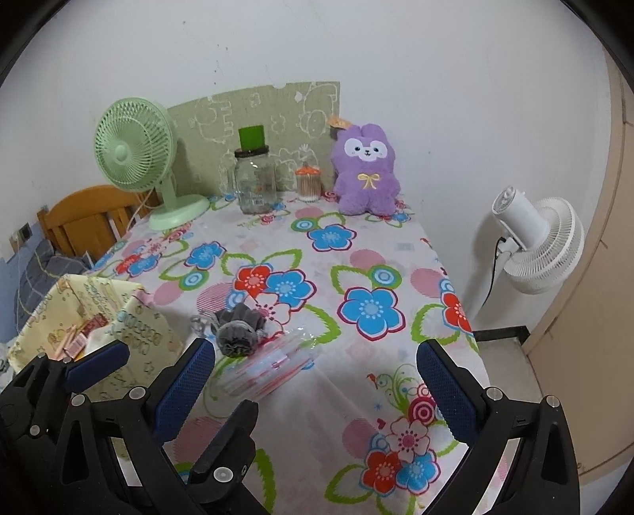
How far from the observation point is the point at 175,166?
1.871 ft

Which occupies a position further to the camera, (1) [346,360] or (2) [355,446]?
(1) [346,360]

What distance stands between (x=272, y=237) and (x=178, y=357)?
0.852 ft

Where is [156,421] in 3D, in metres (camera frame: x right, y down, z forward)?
(-0.051, 0.048, 0.055)

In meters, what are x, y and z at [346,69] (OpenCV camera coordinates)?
(0.071, -0.457, 0.410)

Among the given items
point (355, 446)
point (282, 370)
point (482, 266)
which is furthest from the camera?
point (482, 266)

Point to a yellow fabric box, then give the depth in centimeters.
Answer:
[142,328], 17.7 centimeters

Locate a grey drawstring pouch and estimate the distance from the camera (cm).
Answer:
(238,327), 22.4 cm

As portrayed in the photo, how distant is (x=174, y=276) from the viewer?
13.69 inches

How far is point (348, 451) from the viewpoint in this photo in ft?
0.526

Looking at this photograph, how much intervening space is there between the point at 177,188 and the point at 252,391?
2.142 feet

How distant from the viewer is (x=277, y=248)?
39.5cm

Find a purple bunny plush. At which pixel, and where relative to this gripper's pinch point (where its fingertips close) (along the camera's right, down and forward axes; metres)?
(367, 170), offset (0.102, -0.237, 0.317)

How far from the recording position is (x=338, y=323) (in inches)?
10.61

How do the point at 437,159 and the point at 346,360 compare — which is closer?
the point at 346,360

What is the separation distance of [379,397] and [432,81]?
640 mm

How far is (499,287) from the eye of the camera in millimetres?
776

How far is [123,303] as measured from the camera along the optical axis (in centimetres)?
19.7

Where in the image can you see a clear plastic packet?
(269, 369)

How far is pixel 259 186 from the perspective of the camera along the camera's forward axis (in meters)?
0.462

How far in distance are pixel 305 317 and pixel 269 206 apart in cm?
30.4
